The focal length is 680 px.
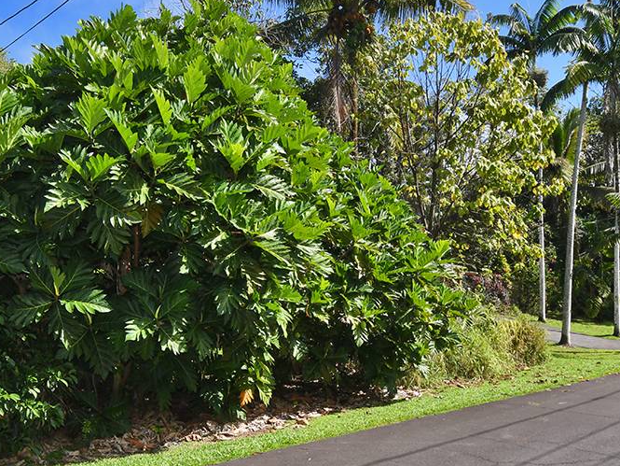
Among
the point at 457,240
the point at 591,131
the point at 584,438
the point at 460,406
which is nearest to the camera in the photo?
the point at 584,438

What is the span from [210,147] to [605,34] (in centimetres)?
1782

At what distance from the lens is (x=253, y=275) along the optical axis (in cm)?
684

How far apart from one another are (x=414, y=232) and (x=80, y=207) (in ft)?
17.8

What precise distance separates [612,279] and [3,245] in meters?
33.1

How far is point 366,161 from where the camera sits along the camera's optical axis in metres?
10.6

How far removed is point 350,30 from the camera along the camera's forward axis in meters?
17.7

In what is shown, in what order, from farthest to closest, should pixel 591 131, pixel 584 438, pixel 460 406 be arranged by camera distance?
pixel 591 131 > pixel 460 406 > pixel 584 438

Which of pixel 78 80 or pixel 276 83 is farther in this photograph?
pixel 276 83

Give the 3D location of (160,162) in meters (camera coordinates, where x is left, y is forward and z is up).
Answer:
(1.41, 6.35, 0.67)

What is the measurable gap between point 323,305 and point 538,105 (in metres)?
20.6

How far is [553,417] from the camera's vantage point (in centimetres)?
890

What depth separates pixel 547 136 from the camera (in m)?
17.5

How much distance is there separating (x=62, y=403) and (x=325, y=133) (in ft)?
14.5

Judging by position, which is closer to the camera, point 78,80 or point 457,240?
point 78,80

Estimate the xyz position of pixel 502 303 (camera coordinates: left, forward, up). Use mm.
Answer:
(-6763, 24593, -2447)

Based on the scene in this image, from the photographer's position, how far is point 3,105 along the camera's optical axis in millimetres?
6390

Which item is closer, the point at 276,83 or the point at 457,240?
the point at 276,83

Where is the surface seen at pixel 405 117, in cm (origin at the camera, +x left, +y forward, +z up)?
(-231, 1680, 284)

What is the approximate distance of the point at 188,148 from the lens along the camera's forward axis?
6663 millimetres

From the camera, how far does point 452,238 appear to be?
17499mm

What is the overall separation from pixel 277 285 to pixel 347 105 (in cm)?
1098

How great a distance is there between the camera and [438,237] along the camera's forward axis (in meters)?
17.0
